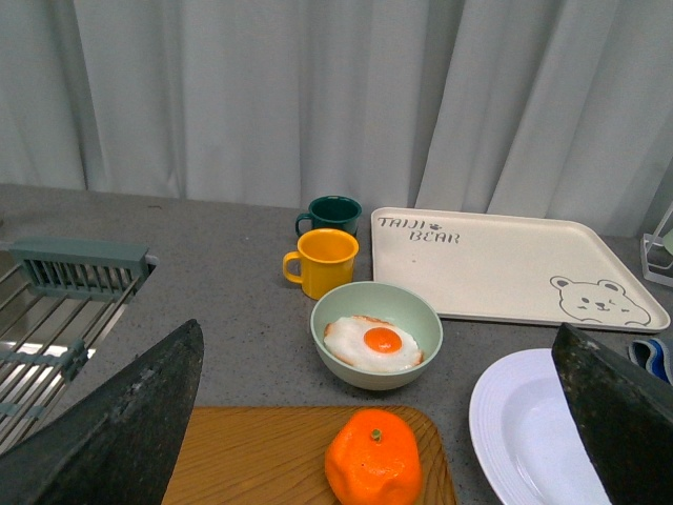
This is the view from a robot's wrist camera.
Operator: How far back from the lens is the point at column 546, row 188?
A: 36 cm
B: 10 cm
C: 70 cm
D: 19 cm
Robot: C
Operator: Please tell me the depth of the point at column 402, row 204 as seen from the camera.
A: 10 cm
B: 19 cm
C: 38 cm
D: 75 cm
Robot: D
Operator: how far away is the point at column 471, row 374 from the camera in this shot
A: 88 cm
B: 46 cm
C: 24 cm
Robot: B
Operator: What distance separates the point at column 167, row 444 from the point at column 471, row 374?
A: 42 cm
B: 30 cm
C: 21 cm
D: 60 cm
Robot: A
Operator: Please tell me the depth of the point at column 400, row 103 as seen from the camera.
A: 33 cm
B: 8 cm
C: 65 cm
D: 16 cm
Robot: C
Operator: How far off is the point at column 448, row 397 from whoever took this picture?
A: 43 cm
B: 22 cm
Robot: A
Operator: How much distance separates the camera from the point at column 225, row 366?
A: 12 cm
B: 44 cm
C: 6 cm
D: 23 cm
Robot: B
